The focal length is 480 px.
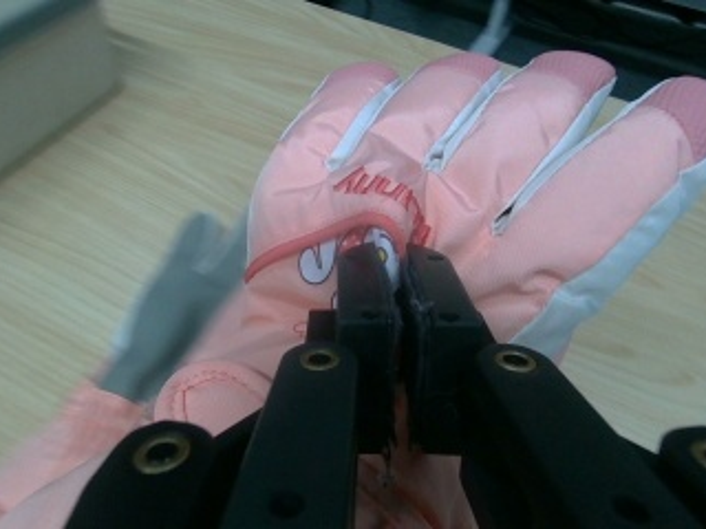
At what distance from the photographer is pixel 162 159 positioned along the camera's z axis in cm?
34.1

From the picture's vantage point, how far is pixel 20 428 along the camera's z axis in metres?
0.23

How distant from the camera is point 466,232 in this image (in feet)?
0.43

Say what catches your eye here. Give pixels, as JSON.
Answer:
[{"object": "pink glove", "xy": [493, 166]}]

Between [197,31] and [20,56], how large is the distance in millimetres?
185

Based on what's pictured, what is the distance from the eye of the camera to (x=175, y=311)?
0.27 m

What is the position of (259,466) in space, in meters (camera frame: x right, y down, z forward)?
(-0.010, 0.022, 0.052)

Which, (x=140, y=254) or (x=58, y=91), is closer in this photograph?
(x=140, y=254)

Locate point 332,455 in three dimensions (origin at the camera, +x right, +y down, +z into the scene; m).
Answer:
(-0.002, 0.021, 0.054)

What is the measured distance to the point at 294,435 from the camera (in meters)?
0.06

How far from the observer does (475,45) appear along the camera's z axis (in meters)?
1.60

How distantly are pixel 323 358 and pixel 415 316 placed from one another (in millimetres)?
18

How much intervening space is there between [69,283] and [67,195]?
74 mm

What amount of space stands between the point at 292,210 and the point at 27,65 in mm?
270

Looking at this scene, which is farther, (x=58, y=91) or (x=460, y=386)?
(x=58, y=91)

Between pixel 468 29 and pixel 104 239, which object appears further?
pixel 468 29

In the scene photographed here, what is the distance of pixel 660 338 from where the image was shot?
0.933 feet

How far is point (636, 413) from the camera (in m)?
0.26
